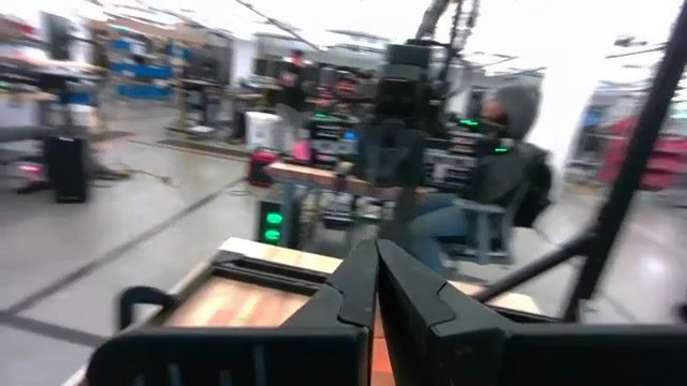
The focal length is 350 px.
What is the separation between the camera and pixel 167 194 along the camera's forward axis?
352.0cm

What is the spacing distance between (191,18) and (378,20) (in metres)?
2.748

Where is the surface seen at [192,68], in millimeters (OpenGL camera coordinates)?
(-2345, 1960, -5293)

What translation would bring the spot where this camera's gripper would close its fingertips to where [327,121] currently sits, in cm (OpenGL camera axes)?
(-3.0, 10.4, -28.8)

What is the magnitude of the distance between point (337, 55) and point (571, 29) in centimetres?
306.1

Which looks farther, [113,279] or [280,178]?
[113,279]

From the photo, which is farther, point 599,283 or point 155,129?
point 155,129

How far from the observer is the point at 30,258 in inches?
85.56

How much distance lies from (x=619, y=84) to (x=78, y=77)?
6.722 m

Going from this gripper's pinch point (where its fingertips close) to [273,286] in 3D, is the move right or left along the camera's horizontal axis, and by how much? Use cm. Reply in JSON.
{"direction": "left", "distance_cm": 16.3}

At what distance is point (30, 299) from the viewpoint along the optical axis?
6.006ft

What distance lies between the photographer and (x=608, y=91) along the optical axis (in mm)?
4776

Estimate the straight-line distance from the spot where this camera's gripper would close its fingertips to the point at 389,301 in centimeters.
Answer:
2.4

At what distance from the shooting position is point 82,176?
303.5cm

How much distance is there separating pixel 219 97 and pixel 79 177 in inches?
109.31

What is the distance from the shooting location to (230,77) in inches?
209.47

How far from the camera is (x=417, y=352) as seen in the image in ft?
0.220

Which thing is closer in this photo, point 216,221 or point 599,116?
point 216,221

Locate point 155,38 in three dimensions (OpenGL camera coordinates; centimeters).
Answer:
(-284.4, 235.7, -513.7)

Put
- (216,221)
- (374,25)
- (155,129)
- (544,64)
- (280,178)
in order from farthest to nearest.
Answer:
1. (155,129)
2. (374,25)
3. (544,64)
4. (216,221)
5. (280,178)

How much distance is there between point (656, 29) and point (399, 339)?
5978mm

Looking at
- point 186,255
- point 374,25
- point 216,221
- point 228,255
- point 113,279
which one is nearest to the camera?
point 228,255

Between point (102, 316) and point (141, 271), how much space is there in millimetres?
457

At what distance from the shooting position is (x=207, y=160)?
4984mm

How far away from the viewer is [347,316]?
0.060 metres

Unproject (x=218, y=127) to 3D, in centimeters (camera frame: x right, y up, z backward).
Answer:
(-204.0, 110.3, -555.8)

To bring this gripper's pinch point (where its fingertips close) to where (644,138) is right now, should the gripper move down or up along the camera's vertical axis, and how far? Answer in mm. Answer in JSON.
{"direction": "up", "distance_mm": 112}
